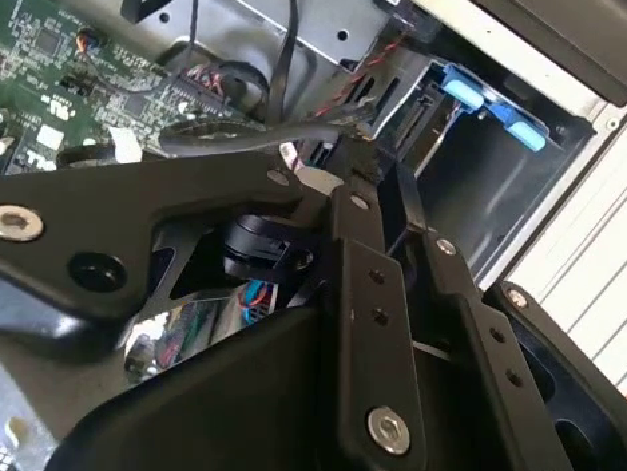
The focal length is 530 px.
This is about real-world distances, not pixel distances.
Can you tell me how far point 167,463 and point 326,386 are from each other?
0.87 inches

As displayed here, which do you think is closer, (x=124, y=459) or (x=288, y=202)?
(x=124, y=459)

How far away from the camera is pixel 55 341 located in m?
0.068

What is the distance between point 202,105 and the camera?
32.5 centimetres

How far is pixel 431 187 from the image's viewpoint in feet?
1.004

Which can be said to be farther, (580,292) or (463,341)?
(580,292)

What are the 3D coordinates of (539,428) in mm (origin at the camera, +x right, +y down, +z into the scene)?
(33, 28, 76)

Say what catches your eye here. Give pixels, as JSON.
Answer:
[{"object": "thick black wire", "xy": [264, 138]}]

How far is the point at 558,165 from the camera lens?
0.209 m

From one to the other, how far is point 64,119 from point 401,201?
0.880ft

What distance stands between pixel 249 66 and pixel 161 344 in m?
0.171

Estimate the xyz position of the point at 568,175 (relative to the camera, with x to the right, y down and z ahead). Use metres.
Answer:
(0.101, -0.023, 0.200)

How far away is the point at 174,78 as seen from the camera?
0.320 metres

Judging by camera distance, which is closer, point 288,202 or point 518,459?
point 518,459

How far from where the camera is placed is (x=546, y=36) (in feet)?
0.575

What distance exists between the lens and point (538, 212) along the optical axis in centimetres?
20.7

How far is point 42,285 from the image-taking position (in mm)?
66

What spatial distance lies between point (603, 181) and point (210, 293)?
1.202 ft
